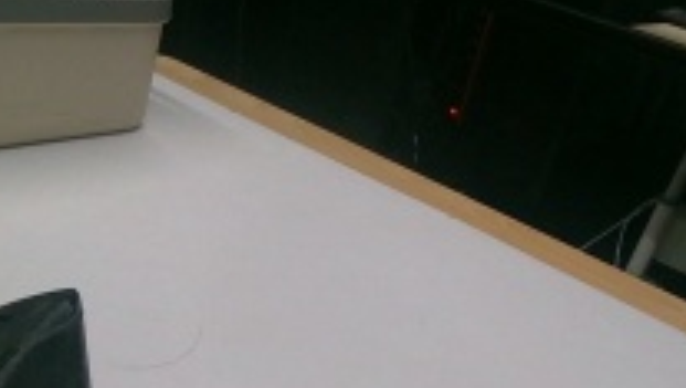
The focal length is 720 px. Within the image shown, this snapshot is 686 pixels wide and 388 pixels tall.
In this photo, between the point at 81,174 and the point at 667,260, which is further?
the point at 667,260

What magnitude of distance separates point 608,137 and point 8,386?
1750 millimetres

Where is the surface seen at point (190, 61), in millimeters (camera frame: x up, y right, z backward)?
(285, -332, -1613)

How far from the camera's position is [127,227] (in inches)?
14.48

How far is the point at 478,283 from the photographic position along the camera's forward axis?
403 millimetres

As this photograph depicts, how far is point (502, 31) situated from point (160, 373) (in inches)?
74.86

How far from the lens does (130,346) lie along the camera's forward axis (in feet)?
0.923

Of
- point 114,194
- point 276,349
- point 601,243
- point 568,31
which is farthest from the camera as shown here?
point 601,243

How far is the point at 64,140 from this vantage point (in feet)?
1.476

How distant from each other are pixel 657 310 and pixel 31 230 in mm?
385

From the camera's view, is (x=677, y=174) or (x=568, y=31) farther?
(x=677, y=174)

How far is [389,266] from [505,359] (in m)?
0.088

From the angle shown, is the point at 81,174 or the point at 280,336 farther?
the point at 81,174

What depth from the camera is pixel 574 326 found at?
38.3 cm

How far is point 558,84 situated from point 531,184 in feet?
0.778

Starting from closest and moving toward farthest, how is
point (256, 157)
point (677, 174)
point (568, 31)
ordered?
point (256, 157), point (568, 31), point (677, 174)

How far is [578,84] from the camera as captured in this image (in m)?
1.636

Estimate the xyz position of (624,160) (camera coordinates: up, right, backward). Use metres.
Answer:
(0.075, 0.656, -1.689)

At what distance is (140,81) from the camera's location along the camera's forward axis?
0.472 metres

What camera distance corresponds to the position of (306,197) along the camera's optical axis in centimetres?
45.6

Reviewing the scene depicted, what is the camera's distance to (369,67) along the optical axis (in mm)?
1681

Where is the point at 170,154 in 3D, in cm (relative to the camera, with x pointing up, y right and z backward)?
(2.5, -11.0, -46.8)

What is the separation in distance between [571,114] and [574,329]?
1361 mm
